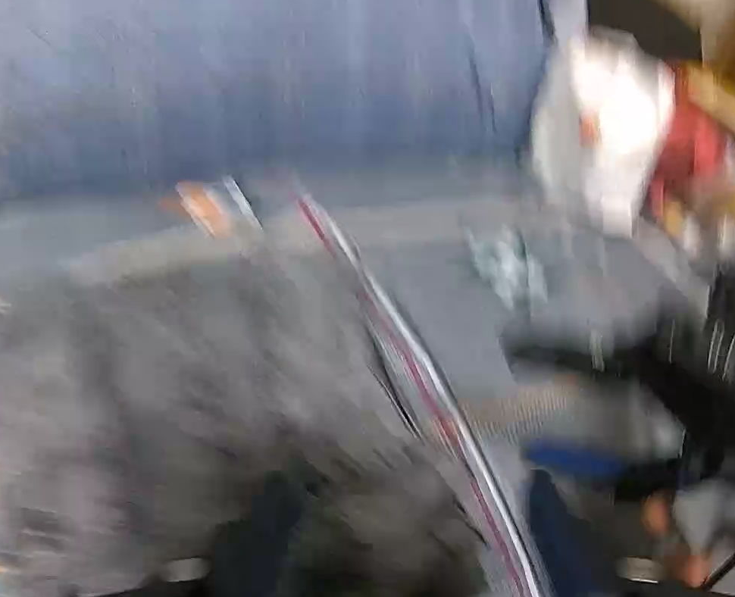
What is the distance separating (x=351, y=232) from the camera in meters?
0.417

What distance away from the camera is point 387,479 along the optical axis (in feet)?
0.803

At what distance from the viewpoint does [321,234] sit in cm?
40.5

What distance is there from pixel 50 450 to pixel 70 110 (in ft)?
1.060

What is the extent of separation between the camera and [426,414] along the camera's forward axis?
286 millimetres

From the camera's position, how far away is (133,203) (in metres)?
0.400

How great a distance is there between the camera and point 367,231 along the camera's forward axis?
424 mm

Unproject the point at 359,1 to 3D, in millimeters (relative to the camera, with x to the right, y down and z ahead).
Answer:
(-16, -336, 445)

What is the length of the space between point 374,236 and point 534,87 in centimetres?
40.0

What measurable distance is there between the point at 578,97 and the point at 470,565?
622mm

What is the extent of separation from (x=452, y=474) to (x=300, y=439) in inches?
3.62

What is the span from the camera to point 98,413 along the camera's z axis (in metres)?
0.217

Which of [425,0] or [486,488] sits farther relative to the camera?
[425,0]

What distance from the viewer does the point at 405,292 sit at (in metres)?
0.368

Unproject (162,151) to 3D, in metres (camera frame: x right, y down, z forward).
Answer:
(-0.208, -0.153, 0.424)

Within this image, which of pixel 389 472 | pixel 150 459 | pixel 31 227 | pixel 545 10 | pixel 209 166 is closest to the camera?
pixel 150 459

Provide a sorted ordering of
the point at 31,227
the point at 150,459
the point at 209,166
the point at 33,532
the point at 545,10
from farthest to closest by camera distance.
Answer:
the point at 545,10
the point at 209,166
the point at 31,227
the point at 150,459
the point at 33,532

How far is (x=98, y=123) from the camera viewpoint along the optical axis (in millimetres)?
370

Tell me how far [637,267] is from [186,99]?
587mm

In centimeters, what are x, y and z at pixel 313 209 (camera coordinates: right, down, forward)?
(-5.2, -8.5, 43.5)

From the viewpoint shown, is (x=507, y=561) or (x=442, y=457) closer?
(x=507, y=561)

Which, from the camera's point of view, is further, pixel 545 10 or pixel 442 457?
pixel 545 10

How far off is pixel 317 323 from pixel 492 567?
195 mm
